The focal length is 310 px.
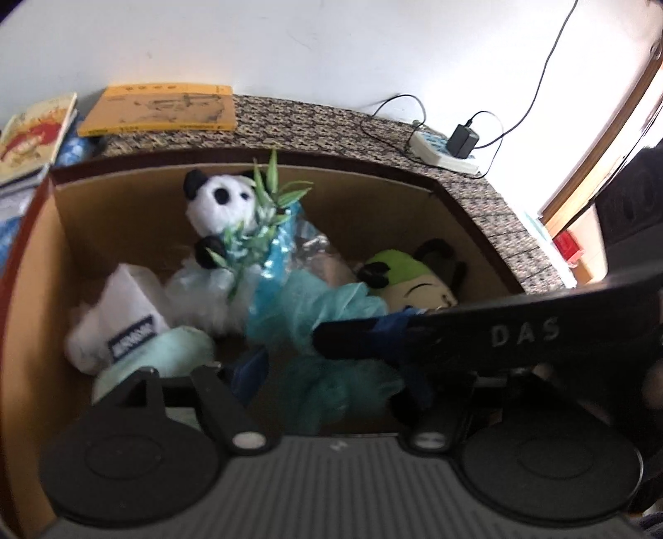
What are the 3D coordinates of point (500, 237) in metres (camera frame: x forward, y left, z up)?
(0.500, -0.284, 0.069)

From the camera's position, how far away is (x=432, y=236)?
0.280m

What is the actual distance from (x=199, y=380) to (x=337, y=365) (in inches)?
2.95

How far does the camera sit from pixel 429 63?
1.900 ft

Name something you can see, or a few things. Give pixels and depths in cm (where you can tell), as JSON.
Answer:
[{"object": "teal mesh sponge", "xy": [327, 307]}, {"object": "panda plush", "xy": [220, 199], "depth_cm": 16.9}, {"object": "cardboard box", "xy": [104, 216], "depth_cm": 16.0}]

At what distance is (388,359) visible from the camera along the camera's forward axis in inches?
4.68

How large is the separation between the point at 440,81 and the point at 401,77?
0.116 m

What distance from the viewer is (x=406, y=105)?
66.5cm

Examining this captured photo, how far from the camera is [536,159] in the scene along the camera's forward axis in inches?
39.08

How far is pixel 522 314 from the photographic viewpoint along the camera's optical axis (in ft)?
0.246

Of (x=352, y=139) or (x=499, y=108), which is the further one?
(x=499, y=108)

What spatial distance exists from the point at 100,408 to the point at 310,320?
0.363 ft

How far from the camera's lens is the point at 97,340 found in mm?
134

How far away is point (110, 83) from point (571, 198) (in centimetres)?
187.2

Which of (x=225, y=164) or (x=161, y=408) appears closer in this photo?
(x=161, y=408)

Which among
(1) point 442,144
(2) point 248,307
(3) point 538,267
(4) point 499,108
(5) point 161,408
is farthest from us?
(4) point 499,108

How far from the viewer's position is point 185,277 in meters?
0.163

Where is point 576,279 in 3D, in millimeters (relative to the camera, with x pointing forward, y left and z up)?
(2202, -2124, -32)
